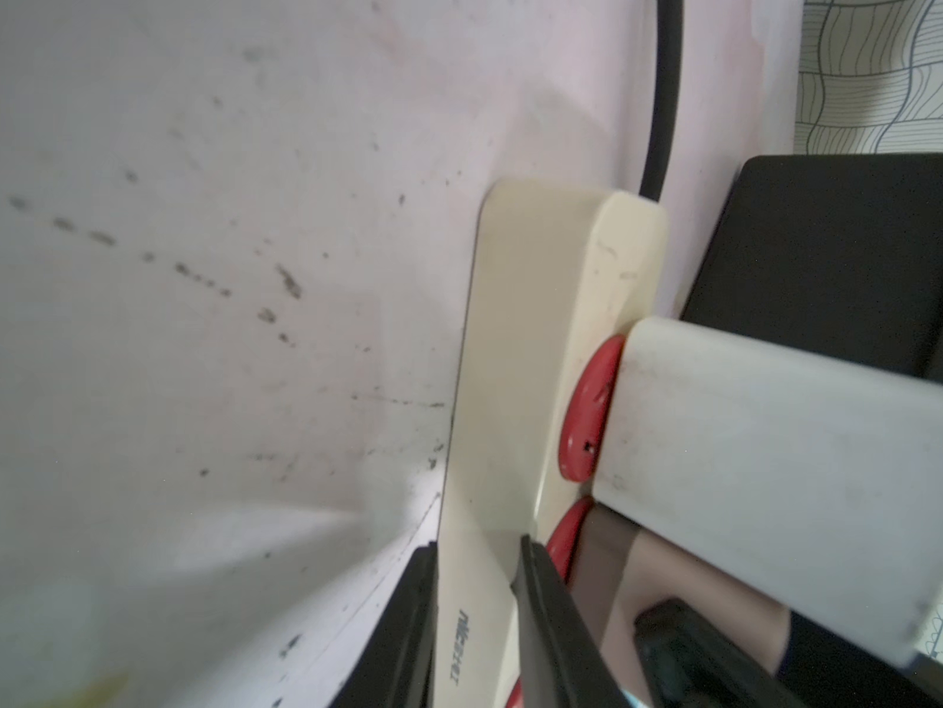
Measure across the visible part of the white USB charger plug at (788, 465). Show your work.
Actual size ~ 4.4 cm
Edges: (729, 574), (846, 363)
Apparent size = sqrt((846 - 729)**2 + (574 - 363)**2) = 241 px
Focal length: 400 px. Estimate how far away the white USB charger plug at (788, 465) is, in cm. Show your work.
Distance from the camera = focal length * actual size / apparent size = 400 * 4.4 / 241 = 7.3 cm
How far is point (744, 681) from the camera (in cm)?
7.7
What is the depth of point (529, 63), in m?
0.082
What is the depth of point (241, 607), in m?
0.069
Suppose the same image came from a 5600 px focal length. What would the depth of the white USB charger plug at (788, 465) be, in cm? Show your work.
Distance from the camera = focal length * actual size / apparent size = 5600 * 4.4 / 241 = 102.2 cm
